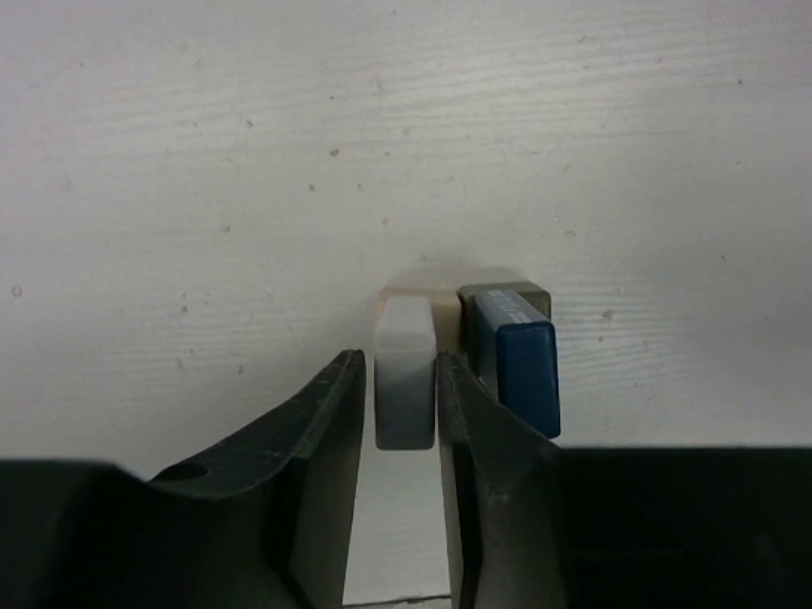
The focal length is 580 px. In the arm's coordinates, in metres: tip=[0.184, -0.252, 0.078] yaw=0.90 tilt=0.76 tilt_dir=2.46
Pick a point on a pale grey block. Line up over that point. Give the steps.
Pale grey block: at (404, 338)
Spot straight below the gripper: (394, 393)
Error right in the image: about 0.002 m
Error up in the image: about 0.013 m
Image right, in the arm's axes = (cos(yaw), sin(yaw)) = (cos(0.90), sin(0.90)) = (0.622, 0.783)
Image up, in the arm's axes = (-sin(yaw), cos(yaw)) = (-0.783, 0.622)
Move = error right * image right + error up * image up = 0.002 * (0.622, 0.783) + 0.013 * (-0.783, 0.622) = (-0.009, 0.010) m
Target = tip + move = (0.184, -0.252) + (-0.009, 0.010) = (0.175, -0.242) m
Distance to move = sqrt((-0.009)^2 + 0.010^2) = 0.013 m
Lined up before the move (within 0.02 m)? 0.013 < 0.02, so yes
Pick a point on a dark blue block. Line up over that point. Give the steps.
Dark blue block: at (526, 368)
Spot straight below the gripper: (394, 393)
Error right in the image: about 0.033 m
Error up in the image: about 0.007 m
Image right, in the arm's axes = (cos(yaw), sin(yaw)) = (cos(0.90), sin(0.90)) = (0.622, 0.783)
Image up, in the arm's axes = (-sin(yaw), cos(yaw)) = (-0.783, 0.622)
Move = error right * image right + error up * image up = 0.033 * (0.622, 0.783) + 0.007 * (-0.783, 0.622) = (0.015, 0.030) m
Target = tip + move = (0.184, -0.252) + (0.015, 0.030) = (0.199, -0.222) m
Distance to move = sqrt(0.015^2 + 0.030^2) = 0.034 m
Lined up before the move (within 0.02 m)? 0.034 >= 0.02, so no
